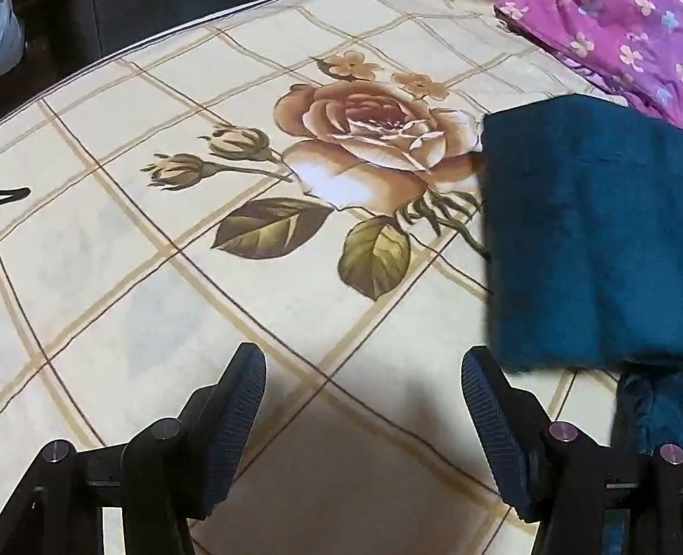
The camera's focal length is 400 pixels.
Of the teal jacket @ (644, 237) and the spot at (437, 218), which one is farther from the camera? The spot at (437, 218)
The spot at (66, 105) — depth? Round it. About 28cm
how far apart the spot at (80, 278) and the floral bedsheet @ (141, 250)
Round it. About 4cm
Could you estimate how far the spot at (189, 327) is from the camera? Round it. About 19cm
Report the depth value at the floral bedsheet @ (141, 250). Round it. About 21cm
